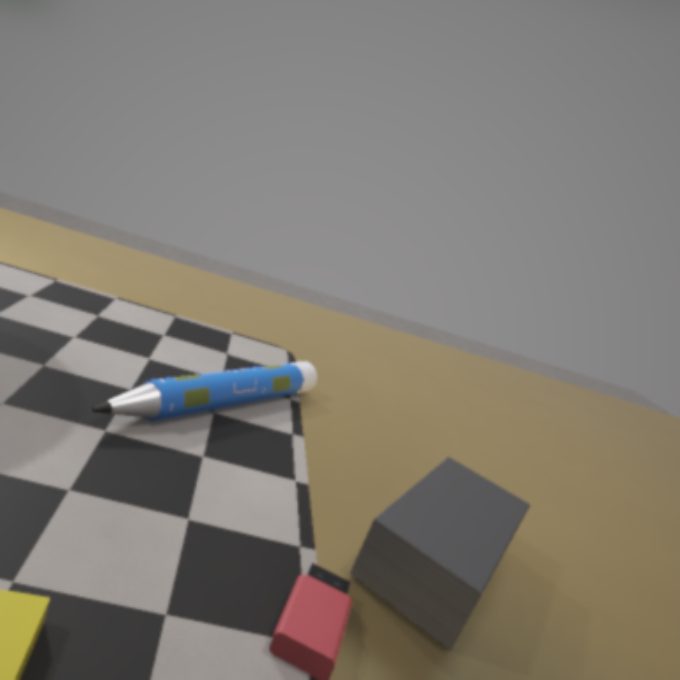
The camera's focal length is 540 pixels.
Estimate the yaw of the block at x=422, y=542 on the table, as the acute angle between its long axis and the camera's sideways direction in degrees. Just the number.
59
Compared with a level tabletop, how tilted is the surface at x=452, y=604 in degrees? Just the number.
90
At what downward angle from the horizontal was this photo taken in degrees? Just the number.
16
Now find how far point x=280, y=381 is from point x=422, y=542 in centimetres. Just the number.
14
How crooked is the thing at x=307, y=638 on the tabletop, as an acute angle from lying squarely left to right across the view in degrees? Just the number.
78
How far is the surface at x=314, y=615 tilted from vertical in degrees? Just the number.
90
